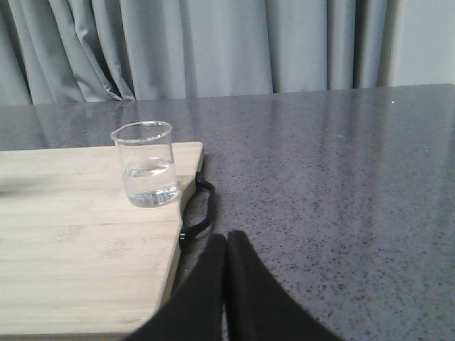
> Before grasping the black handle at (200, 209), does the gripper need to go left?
yes
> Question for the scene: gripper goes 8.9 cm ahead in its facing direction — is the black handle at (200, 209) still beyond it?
yes
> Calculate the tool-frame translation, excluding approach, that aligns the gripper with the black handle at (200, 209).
left by 2.5 cm, down by 8.0 cm
